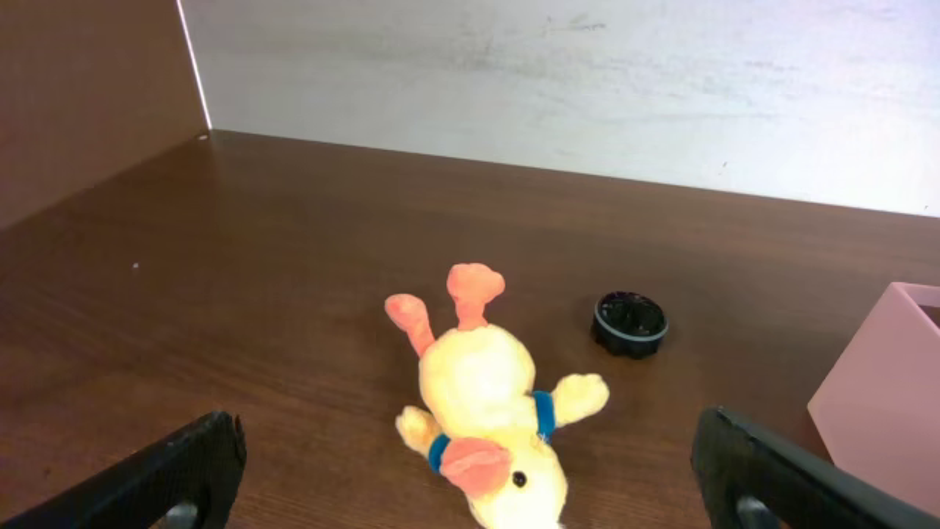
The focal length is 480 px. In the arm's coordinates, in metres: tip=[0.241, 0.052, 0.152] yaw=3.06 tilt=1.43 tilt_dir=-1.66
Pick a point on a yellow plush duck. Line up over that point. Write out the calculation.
Yellow plush duck: pixel (481, 440)
Going straight down, the gripper lands: below the image
Gap right in the image ≈ 0.010 m
Gap up in the image ≈ 0.080 m
Image right, in the arm's axes = (cos(yaw), sin(yaw)) = (cos(3.06), sin(3.06)) = (-0.997, 0.082)
Image up, in the arm's axes = (-sin(yaw), cos(yaw)) = (-0.082, -0.997)
Move = gap right · image right + gap up · image up = 0.010 · (-0.997, 0.082) + 0.080 · (-0.082, -0.997) = (-0.017, -0.079) m
New position = tip + move = (0.241, 0.052) + (-0.017, -0.079) = (0.224, -0.027) m
Length of the move = √((-0.017)² + (-0.079)²) = 0.081 m
Lined up already (within 0.02 m)? 0.081 ≥ 0.02, so no
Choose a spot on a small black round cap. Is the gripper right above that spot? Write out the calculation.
Small black round cap: pixel (632, 324)
Going straight down, the gripper lands: below the image
Gap right in the image ≈ 0.125 m
Gap up in the image ≈ 0.209 m
Image right, in the arm's axes = (cos(yaw), sin(yaw)) = (cos(3.06), sin(3.06)) = (-0.997, 0.082)
Image up, in the arm's axes = (-sin(yaw), cos(yaw)) = (-0.082, -0.997)
Move = gap right · image right + gap up · image up = 0.125 · (-0.997, 0.082) + 0.209 · (-0.082, -0.997) = (-0.142, -0.198) m
New position = tip + move = (0.241, 0.052) + (-0.142, -0.198) = (0.099, -0.146) m
Length of the move = √((-0.142)² + (-0.198)²) = 0.244 m
Lined up (within 0.02 m)? 0.244 ≥ 0.02, so no
